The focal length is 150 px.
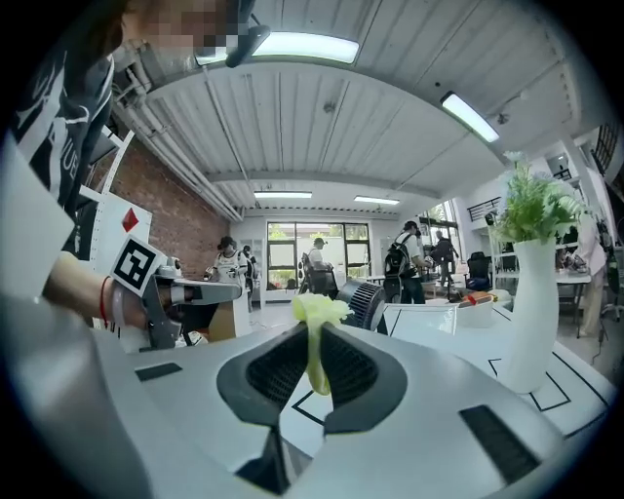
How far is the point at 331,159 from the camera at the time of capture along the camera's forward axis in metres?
2.313

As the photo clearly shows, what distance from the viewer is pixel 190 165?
5.139 feet

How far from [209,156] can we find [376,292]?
305.8 cm

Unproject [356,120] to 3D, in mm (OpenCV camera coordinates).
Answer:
(537, -1704, 1505)

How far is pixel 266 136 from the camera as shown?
1762mm

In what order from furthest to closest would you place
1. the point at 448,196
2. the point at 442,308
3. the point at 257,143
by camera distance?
the point at 448,196 → the point at 257,143 → the point at 442,308

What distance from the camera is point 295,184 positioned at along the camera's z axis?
10.206 feet

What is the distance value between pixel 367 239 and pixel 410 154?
303.4 cm

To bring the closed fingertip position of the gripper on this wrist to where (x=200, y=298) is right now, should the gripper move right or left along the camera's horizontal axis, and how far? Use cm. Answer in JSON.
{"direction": "left", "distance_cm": 15.8}

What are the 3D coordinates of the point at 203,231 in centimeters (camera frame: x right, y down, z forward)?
(-239.4, -41.4, 268.7)

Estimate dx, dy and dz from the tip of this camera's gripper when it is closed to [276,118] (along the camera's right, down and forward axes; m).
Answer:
(-0.488, -1.747, 1.360)

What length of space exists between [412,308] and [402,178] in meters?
3.181

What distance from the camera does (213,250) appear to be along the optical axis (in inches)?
121.50

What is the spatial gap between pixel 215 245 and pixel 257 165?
2.197 meters

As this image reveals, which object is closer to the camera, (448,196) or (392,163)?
(392,163)

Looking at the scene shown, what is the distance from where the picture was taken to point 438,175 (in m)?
2.431

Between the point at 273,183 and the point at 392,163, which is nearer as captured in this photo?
the point at 392,163

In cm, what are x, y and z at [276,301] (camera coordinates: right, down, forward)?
(-112.1, 147.5, 404.8)

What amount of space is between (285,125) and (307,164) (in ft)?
2.945

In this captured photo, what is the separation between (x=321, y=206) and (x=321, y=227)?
67.7 centimetres

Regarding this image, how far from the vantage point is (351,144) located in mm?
1954

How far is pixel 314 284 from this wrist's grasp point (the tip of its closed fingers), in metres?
2.093

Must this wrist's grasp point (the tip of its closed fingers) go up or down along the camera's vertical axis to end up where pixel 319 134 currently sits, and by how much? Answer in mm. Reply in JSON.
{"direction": "up", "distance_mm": 1720}

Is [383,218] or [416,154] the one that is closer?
[416,154]

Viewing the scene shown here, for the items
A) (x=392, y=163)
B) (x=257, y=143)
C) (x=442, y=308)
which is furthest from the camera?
(x=392, y=163)

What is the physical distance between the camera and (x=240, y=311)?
4.980 feet

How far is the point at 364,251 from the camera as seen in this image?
4.707 metres
